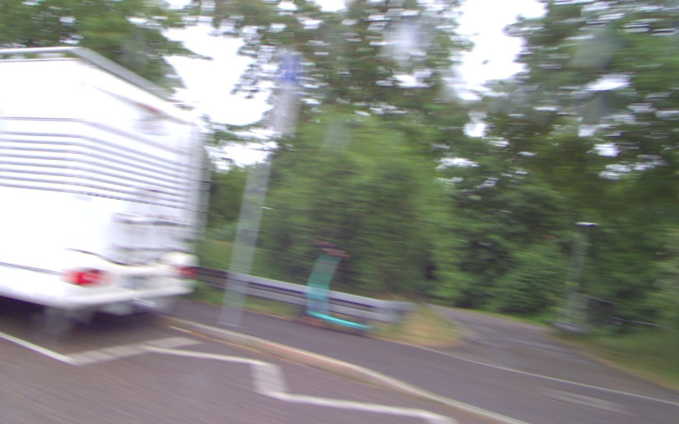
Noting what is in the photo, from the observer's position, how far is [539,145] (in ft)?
37.1

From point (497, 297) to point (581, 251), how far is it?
16.2 ft

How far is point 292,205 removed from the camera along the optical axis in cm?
1001

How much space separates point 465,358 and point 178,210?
4570mm

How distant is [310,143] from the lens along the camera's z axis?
11.4 m

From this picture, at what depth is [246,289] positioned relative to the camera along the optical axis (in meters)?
8.64

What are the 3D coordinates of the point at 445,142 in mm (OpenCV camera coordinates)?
(2283, -1448, 12142)

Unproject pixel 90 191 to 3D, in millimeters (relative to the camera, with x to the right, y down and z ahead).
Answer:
(-2584, -214, 5283)

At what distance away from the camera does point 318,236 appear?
9893 mm

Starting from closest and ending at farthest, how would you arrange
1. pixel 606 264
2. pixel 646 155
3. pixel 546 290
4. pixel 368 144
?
pixel 368 144
pixel 646 155
pixel 546 290
pixel 606 264

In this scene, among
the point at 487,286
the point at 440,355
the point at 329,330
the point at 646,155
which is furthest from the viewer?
the point at 487,286

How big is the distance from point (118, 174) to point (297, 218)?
12.8 feet

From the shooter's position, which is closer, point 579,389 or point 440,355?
point 579,389

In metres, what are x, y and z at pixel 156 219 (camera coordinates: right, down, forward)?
(-2.22, 0.08, 6.23)

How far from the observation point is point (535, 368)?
308 inches

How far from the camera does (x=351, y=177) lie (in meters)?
9.53

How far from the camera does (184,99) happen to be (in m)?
6.92

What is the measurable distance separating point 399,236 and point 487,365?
3.17 m

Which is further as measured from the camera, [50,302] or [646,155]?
[646,155]

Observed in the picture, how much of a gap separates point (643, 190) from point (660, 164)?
1.92m

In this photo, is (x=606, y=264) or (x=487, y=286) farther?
(x=606, y=264)

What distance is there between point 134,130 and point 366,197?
4.51m

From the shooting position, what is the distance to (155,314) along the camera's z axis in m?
7.02
